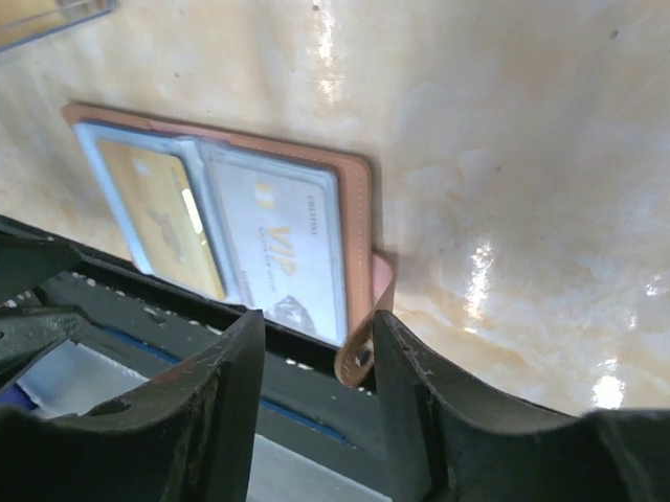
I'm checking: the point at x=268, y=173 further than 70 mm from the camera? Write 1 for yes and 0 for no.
1

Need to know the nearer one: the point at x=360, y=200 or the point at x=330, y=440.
point at x=360, y=200

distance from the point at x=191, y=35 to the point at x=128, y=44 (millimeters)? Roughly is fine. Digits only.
35

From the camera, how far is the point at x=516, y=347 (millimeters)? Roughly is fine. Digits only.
174

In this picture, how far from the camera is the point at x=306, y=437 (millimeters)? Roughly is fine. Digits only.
313

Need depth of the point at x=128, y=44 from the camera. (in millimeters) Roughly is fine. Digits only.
174

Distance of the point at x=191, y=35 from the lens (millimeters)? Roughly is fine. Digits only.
157

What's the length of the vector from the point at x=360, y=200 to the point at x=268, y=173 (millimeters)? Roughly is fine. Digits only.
36

